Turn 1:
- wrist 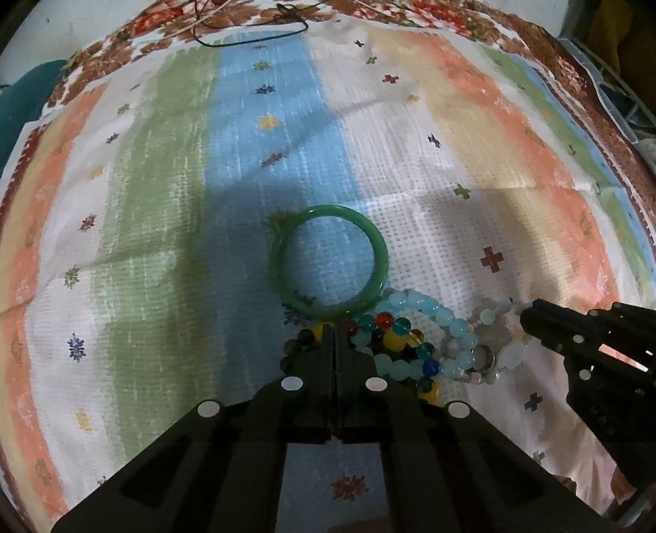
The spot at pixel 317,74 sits 243 millimeters from the camera.
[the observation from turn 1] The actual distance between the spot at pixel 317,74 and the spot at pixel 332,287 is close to 247 millimeters.
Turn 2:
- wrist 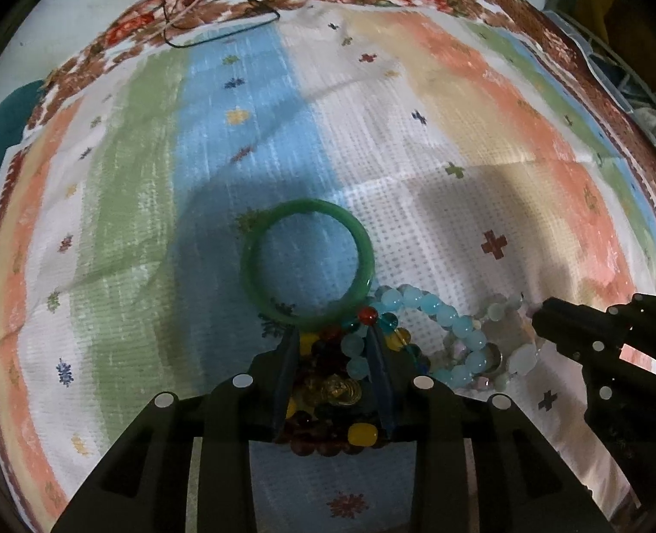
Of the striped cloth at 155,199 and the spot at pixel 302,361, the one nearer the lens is the spot at pixel 302,361.
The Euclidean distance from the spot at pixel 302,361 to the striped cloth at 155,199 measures 155 millimeters.
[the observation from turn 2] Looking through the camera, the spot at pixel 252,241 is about 149 millimeters away.
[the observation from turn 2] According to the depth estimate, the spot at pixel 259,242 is 150 millimeters from the camera.
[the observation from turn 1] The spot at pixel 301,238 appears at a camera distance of 171 millimeters.
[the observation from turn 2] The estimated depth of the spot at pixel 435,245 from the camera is 148 millimeters.
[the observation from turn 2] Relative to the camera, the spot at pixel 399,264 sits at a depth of 145 millimeters.
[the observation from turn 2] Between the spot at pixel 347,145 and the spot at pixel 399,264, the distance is 90 millimeters.
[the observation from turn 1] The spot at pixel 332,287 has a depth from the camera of 161 millimeters.
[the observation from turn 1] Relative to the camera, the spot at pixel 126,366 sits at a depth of 130 millimeters.
